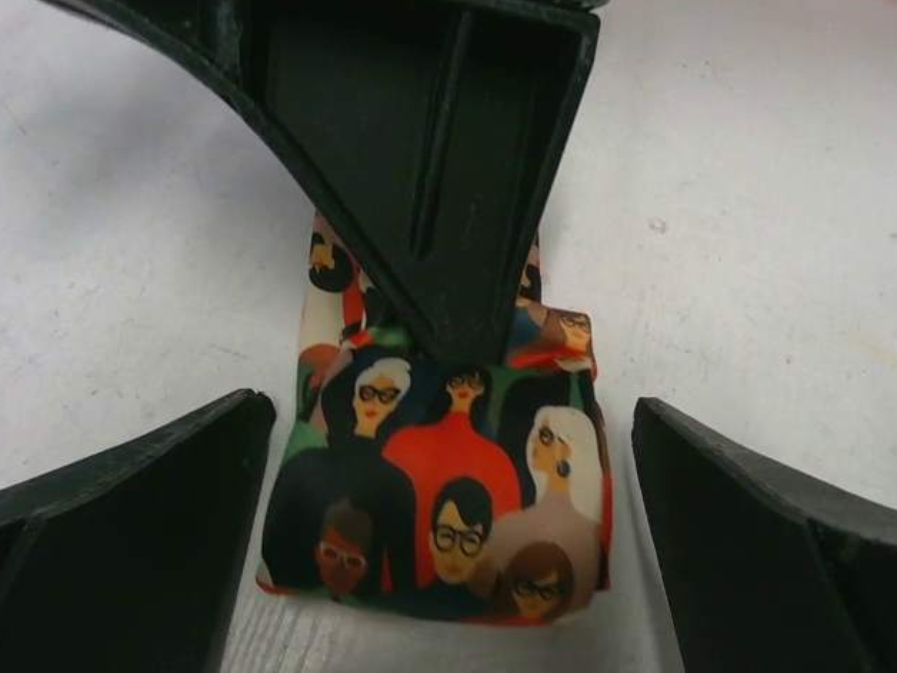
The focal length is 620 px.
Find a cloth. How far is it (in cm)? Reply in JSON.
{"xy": [439, 522], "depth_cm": 9.9}
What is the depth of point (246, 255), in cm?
17.6
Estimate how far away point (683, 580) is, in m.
0.114
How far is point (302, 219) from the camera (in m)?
0.185
